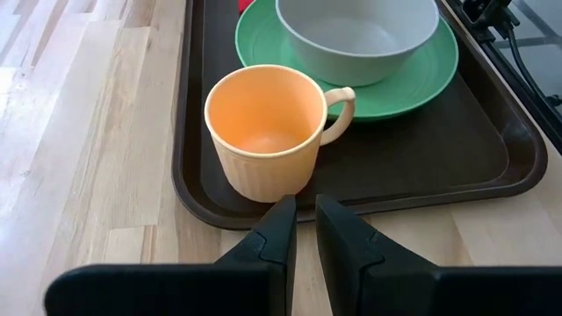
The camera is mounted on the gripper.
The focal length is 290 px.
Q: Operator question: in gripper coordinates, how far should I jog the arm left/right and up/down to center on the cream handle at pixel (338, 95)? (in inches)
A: 1.3 to the right, 1.1 up
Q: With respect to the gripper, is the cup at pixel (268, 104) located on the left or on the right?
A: left
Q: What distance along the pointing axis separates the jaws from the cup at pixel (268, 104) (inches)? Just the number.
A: 5.8
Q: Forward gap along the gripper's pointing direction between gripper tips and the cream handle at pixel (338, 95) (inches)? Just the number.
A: 5.0
